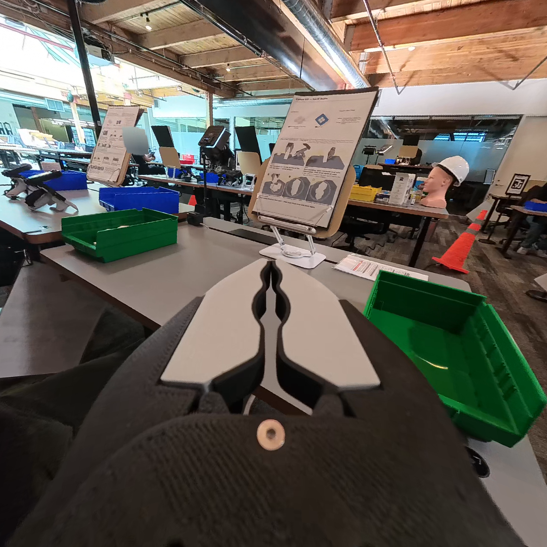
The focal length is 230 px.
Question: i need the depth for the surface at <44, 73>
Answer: It's 462.2 centimetres away.

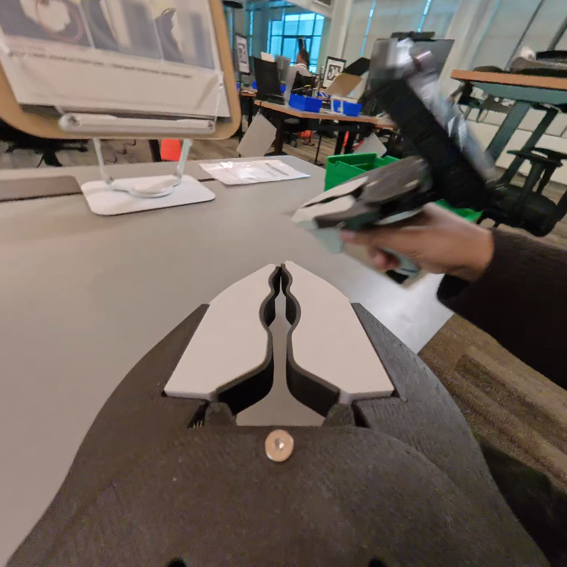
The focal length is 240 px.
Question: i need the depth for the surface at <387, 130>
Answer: It's 327.1 centimetres away.

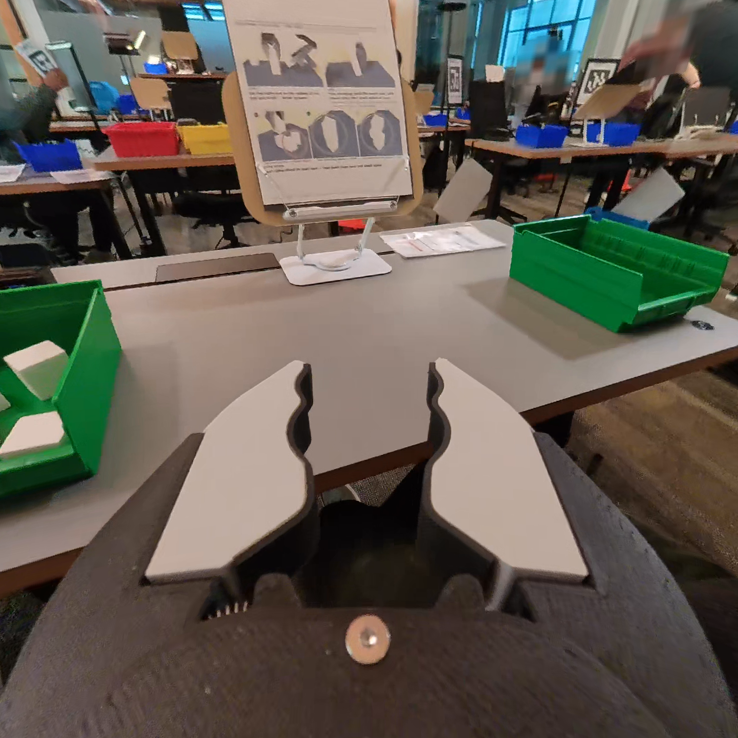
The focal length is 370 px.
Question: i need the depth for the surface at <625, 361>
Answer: It's 53.5 centimetres away.

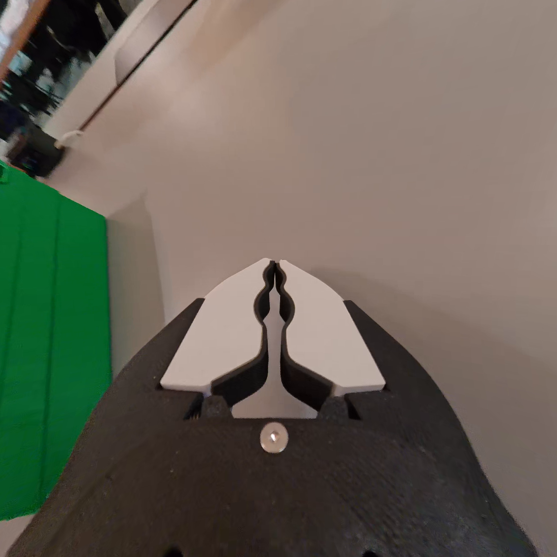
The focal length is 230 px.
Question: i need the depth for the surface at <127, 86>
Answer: It's 36.4 centimetres away.

